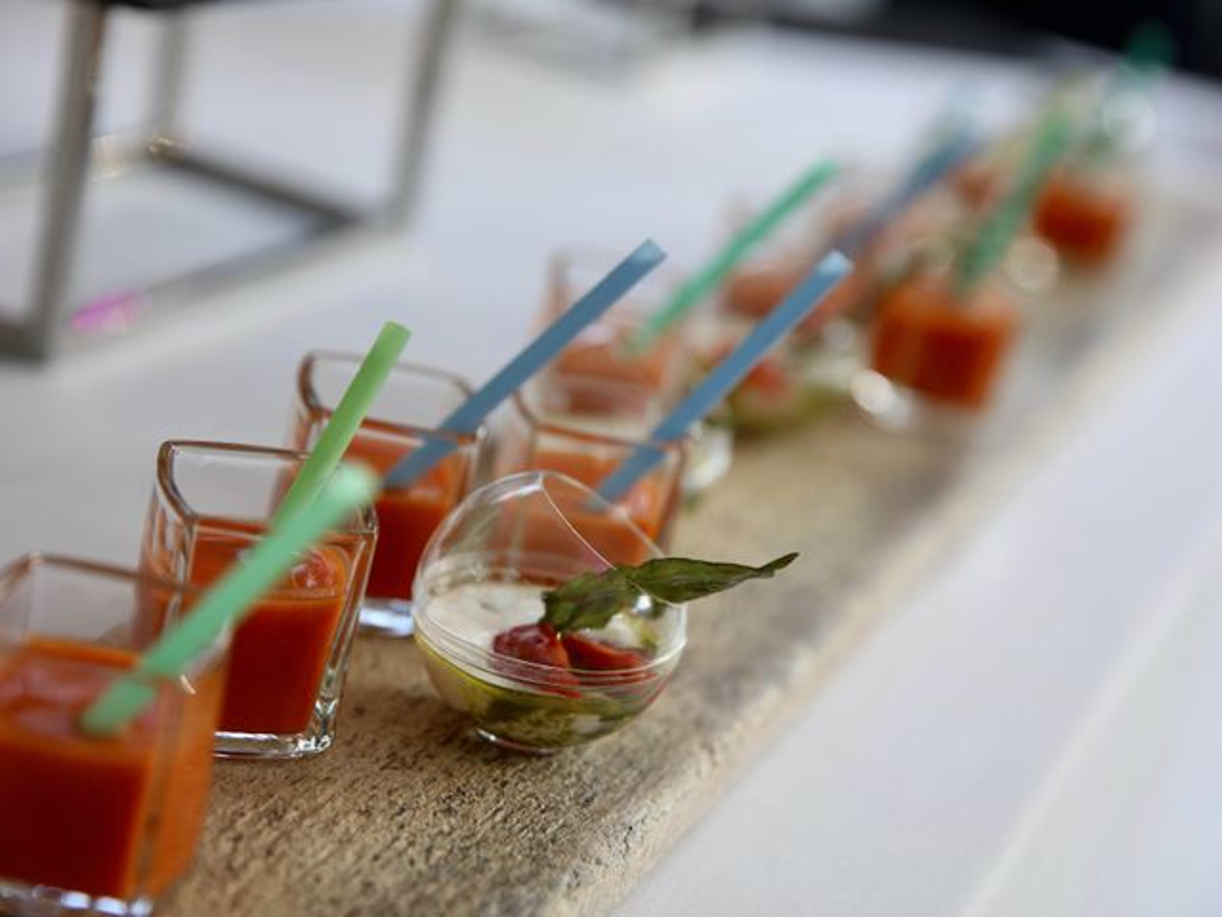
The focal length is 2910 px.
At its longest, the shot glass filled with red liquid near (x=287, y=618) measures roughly 2.6 inches.
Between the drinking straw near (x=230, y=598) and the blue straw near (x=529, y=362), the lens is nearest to the drinking straw.
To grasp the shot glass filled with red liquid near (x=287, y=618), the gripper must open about 1.8 inches.
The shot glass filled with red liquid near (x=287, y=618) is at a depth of 22.8 inches.
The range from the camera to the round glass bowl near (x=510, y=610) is 24.3 inches.
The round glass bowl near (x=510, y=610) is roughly 2.3 inches across.
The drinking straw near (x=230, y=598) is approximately 0.3 inches in width.
